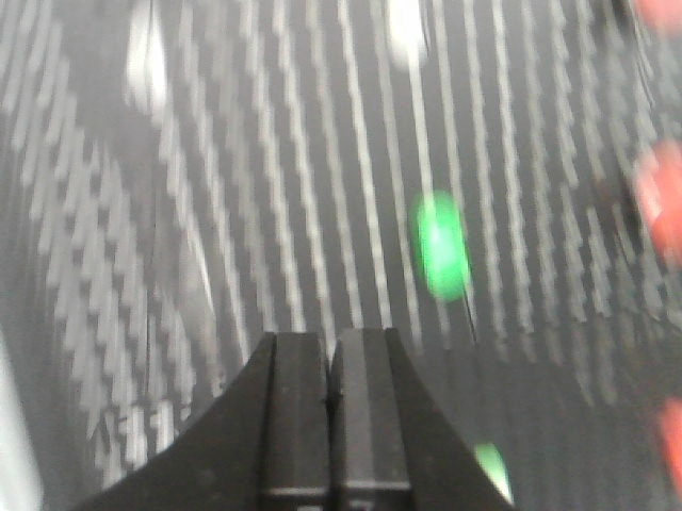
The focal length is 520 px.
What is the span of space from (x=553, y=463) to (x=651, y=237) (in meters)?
0.146

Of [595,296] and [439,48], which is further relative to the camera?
[595,296]

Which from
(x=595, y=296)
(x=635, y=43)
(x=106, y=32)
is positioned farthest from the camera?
(x=595, y=296)

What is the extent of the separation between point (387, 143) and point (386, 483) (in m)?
0.218

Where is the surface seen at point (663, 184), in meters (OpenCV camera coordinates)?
(0.181, -0.026, 0.287)

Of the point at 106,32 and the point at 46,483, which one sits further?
the point at 46,483

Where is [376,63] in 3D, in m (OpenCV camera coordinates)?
(0.024, -0.085, 0.265)

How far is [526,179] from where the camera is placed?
0.284 meters

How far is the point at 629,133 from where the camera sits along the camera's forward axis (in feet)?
0.941

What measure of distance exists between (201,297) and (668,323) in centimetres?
27.0

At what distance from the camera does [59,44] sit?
0.253 metres

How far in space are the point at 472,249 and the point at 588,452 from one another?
0.152m

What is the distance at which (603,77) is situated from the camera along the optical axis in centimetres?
28.0

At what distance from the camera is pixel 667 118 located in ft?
0.946

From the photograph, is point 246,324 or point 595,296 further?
point 595,296

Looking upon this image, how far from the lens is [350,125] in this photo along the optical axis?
0.268m

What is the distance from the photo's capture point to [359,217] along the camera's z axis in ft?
0.907

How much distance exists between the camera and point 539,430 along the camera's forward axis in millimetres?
314

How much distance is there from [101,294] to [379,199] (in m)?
0.150

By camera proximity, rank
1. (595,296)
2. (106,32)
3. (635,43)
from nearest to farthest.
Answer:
(106,32) < (635,43) < (595,296)

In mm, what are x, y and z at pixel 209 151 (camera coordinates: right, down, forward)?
(-60, -41, 265)

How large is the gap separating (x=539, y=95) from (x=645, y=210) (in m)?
0.089

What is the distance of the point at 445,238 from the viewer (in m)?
0.282
